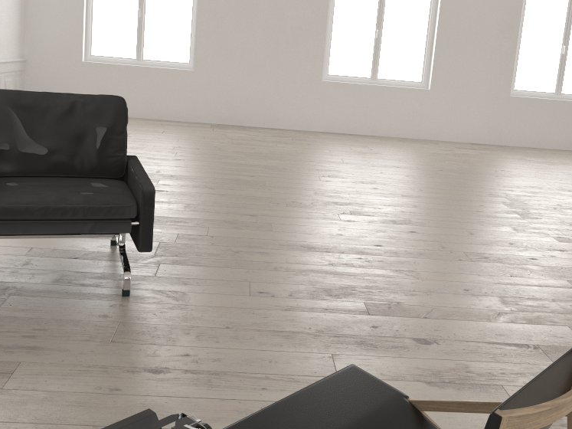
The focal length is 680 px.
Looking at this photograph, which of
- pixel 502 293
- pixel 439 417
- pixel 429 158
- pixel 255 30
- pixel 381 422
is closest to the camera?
pixel 381 422

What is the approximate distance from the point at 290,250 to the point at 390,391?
261cm

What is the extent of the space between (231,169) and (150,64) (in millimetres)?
4341

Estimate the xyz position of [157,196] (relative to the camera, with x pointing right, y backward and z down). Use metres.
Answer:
(-1.09, -5.74, -0.15)

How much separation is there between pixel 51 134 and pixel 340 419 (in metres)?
2.76

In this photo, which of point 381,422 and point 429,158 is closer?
point 381,422

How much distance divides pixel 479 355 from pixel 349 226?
2.20 metres

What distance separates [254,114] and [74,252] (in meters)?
6.97

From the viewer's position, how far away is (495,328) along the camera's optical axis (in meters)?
3.56

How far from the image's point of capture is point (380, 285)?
4050 mm

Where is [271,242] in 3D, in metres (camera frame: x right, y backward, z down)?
(-0.10, -4.71, 0.19)

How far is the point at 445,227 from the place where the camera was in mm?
5506

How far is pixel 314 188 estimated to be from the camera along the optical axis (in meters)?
6.57

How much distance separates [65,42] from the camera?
10.4 meters

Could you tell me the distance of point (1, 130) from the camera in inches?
151

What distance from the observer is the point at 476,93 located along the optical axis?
36.0ft

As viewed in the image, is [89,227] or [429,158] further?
[429,158]

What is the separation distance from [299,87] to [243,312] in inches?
304

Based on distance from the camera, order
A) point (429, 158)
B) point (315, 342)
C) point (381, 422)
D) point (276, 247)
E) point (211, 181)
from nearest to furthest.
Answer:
point (381, 422) < point (315, 342) < point (276, 247) < point (211, 181) < point (429, 158)

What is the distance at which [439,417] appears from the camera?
105 inches

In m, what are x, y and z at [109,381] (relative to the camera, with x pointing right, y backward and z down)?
(-0.69, -2.72, 0.65)

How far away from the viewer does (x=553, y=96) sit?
11.2 meters

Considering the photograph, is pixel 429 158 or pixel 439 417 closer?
pixel 439 417
